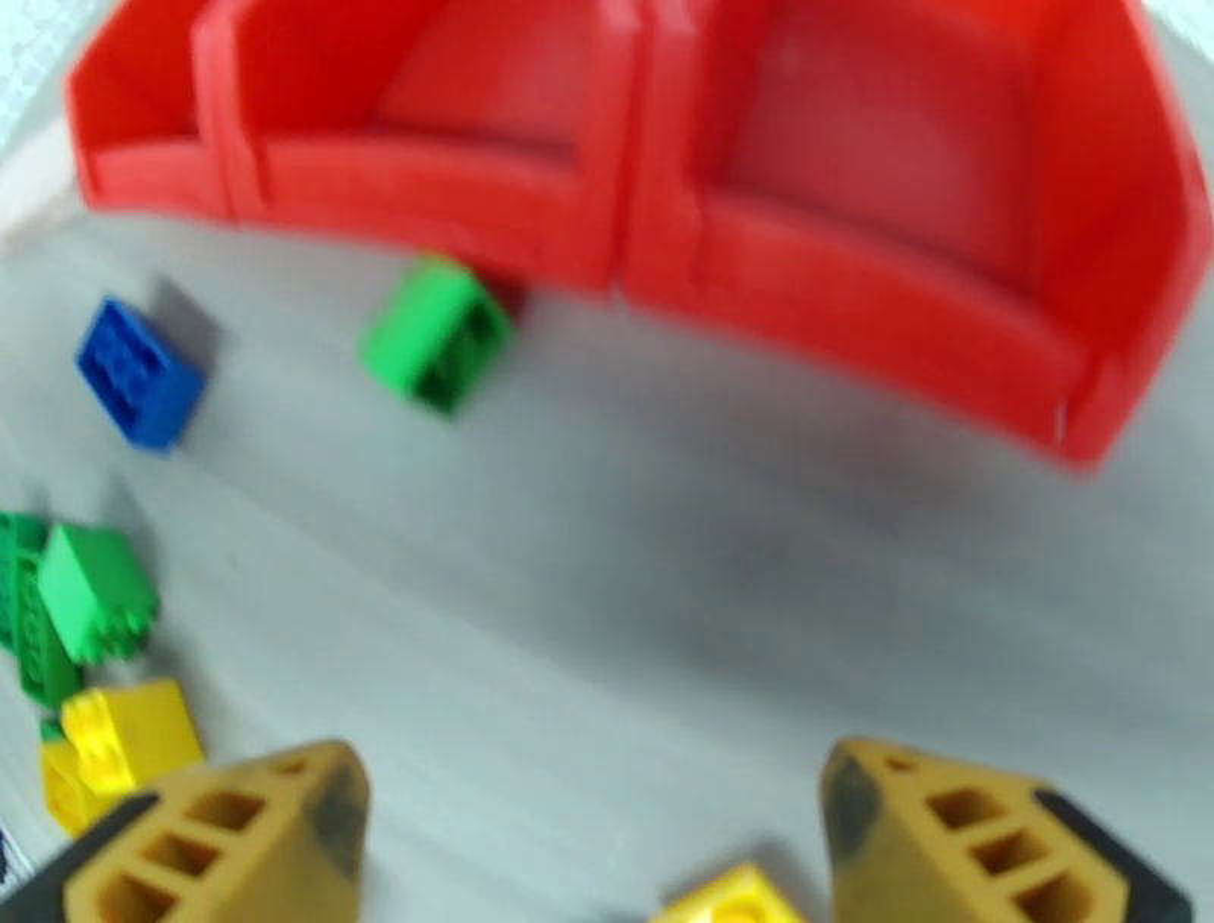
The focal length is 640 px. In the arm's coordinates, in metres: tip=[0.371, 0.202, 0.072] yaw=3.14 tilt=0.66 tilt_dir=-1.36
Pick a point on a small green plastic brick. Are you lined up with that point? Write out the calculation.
Small green plastic brick: pixel (437, 333)
Going straight down, the gripper lands at: (652, 704)
Gap right in the image ≈ -0.043 m
Gap up in the image ≈ 0.086 m
Image right, in the arm's axes = (cos(yaw), sin(yaw)) = (cos(3.14), sin(3.14)) = (-1.000, 0.002)
Image up, in the arm's axes = (-sin(yaw), cos(yaw)) = (-0.002, -1.000)
Move = gap right × image right + gap up × image up = -0.043 × (-1.000, 0.002) + 0.086 × (-0.002, -1.000) = (0.043, -0.086) m
New position = tip + move = (0.371, 0.202) + (0.043, -0.086) = (0.414, 0.116) m
Length of the move = √(0.043² + (-0.086)²) = 0.096 m
Lined up (within 0.02 m)? 0.096 ≥ 0.02, so no
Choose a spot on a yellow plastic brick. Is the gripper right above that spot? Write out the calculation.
Yellow plastic brick: pixel (730, 900)
Going straight down, the gripper lands at: (652, 704)
Gap right in the image ≈ 0.021 m
Gap up in the image ≈ -0.053 m
Image right, in the arm's axes = (cos(yaw), sin(yaw)) = (cos(3.14), sin(3.14)) = (-1.000, 0.002)
Image up, in the arm's axes = (-sin(yaw), cos(yaw)) = (-0.002, -1.000)
Move = gap right × image right + gap up × image up = 0.021 × (-1.000, 0.002) + (-0.053) × (-0.002, -1.000) = (-0.021, 0.053) m
New position = tip + move = (0.371, 0.202) + (-0.021, 0.053) = (0.350, 0.255) m
Length of the move = √((-0.021)² + 0.053²) = 0.057 m
Lined up (within 0.02 m)? 0.057 ≥ 0.02, so no
